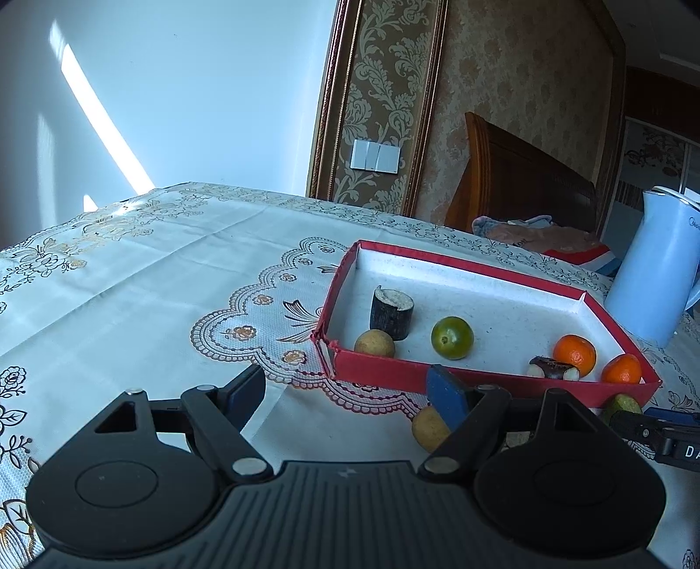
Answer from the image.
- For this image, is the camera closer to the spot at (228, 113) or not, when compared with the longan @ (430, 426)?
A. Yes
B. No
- B. No
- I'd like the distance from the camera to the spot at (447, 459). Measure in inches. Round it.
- 2 inches.
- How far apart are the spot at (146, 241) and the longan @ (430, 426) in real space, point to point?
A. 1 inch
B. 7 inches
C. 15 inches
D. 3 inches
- C. 15 inches
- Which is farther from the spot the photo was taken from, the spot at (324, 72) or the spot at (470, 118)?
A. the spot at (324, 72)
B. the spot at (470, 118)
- B. the spot at (470, 118)
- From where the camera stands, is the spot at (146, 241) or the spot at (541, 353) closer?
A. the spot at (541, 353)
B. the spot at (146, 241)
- A. the spot at (541, 353)
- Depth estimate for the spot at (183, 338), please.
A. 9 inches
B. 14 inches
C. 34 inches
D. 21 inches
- A. 9 inches
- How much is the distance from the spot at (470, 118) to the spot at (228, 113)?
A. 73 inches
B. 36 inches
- B. 36 inches
